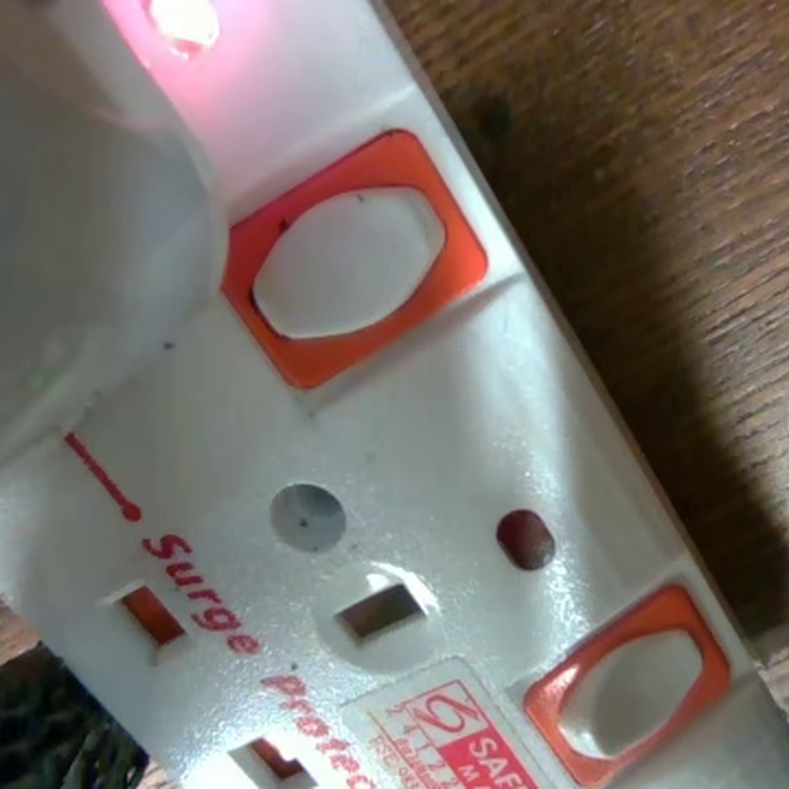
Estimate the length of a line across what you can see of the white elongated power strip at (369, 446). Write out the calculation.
True span ≈ 6.4 cm
Opposite edges: (42, 634), (566, 333)
Apparent span = √((566 - 42)² + (634 - 333)²) = 604 px
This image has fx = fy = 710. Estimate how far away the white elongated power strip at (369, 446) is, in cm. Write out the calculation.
Distance = focal length · true span / apparent span = 710 · 6.4 / 604 = 7.5 cm
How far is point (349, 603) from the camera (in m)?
0.072
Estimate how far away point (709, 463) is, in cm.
9.3
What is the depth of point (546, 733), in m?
0.076
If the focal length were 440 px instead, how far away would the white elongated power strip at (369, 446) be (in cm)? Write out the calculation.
Distance = focal length · true span / apparent span = 440 · 6.4 / 604 = 4.7 cm
